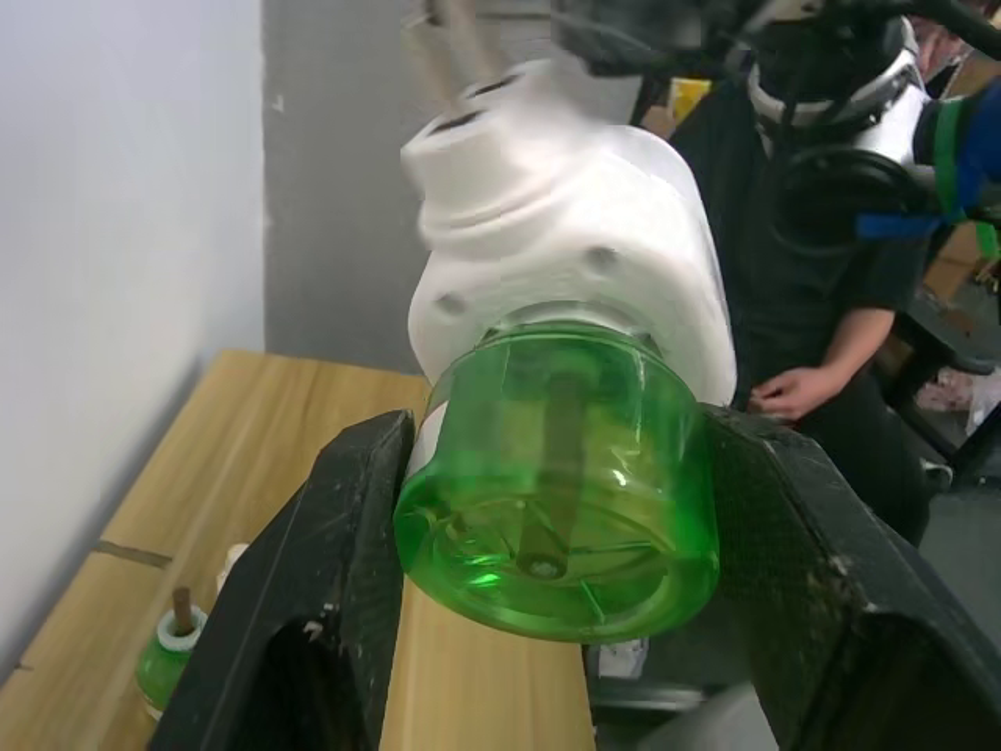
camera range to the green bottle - 7.6 centimeters
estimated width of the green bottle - 4.1 centimeters
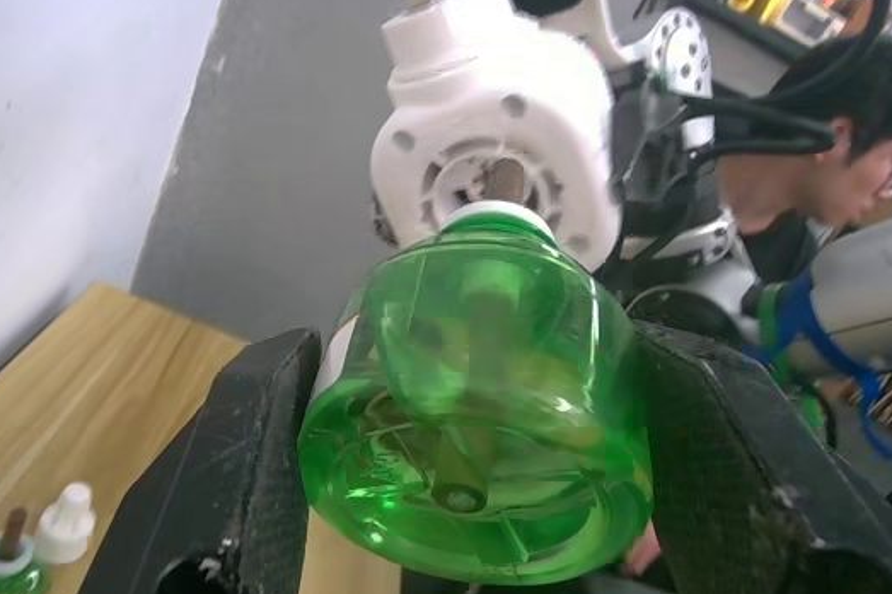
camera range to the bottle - 7.3 centimeters
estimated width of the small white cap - 2.8 centimeters
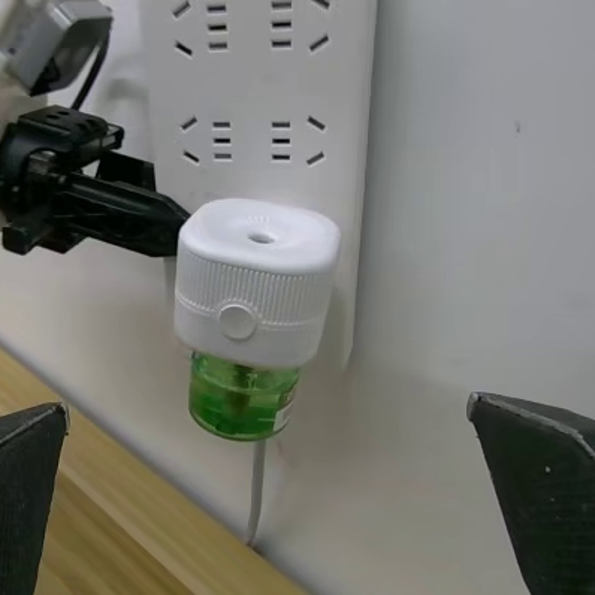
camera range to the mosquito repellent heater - 19.5 centimeters
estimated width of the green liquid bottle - 4.1 centimeters
